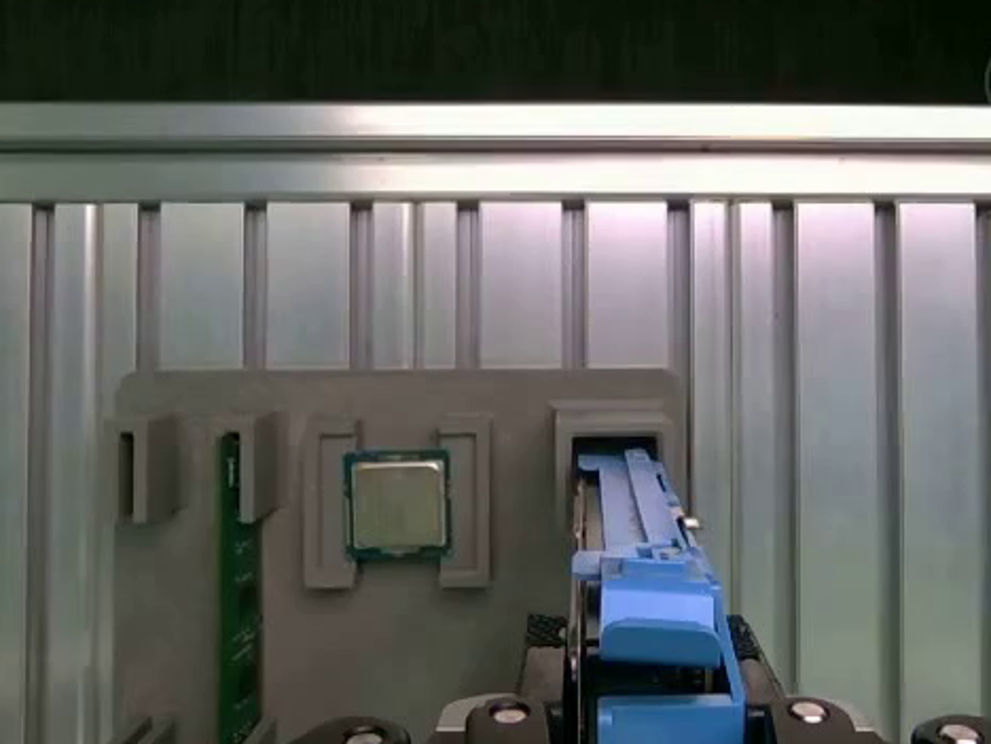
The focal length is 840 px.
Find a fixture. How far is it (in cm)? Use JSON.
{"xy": [500, 405], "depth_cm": 30.3}
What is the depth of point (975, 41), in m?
1.17
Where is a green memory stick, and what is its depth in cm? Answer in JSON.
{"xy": [242, 596], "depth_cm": 28.7}
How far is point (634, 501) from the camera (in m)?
0.20
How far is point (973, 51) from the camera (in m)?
1.17
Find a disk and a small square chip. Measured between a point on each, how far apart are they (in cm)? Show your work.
Disk: pixel (649, 605), depth ≈ 13.0 cm
Small square chip: pixel (399, 505), depth ≈ 28.9 cm
Offset in the image plane ≈ 8.1 cm
Depth offset = 28.9 − 13.0 = 15.9 cm
Total distance = √(offset in the image plane² + depth offset²) = √(8.1² + 15.9²) = 17.8 cm
